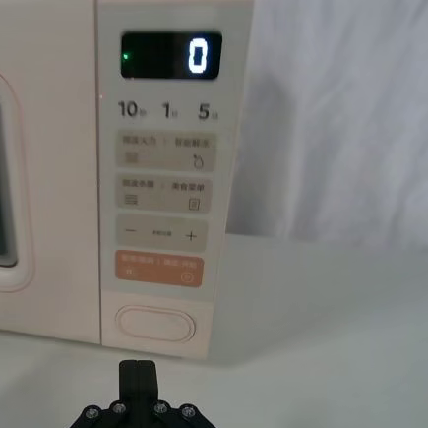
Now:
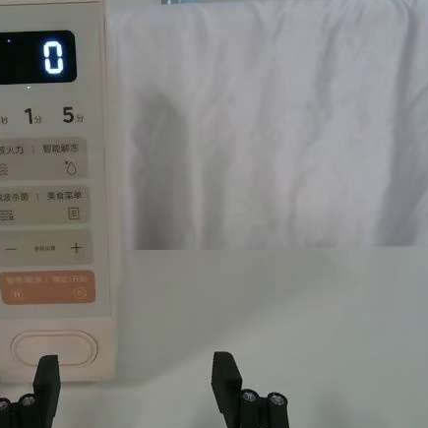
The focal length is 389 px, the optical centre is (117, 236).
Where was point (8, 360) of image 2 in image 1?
[111, 328]
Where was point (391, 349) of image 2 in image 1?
out of view
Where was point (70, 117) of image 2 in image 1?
[205, 114]
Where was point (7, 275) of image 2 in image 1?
[123, 253]
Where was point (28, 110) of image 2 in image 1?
[166, 105]
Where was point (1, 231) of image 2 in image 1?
[124, 213]
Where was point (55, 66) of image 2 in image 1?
[198, 65]
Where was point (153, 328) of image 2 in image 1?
[242, 315]
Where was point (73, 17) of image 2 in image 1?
[225, 17]
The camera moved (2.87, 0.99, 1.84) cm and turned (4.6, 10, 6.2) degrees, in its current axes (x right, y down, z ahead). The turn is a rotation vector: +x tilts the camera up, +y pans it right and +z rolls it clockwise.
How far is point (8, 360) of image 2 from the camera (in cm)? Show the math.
Same point in image 1: (111, 328)
Lens distortion: small
With the camera's turn undone = (111, 328) rotated by (-4.6, -10, -6.2) degrees = (54, 367)
Disparity in x = 54 − 8 = 46 px
Pixels from centre = 54 − 117 = -63 px
Depth = (focal length × move right − pixels from centre × move ahead) / disparity = (389 × 2.87 − (-63) × 1.84) / 46 = (1116.43 − (-115.92)) / 46 = 1232.35 / 46 = 26.8 cm
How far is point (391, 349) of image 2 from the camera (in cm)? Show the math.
Same point in image 1: out of view, so can't triangulate
Depth ≈ 31.6 cm
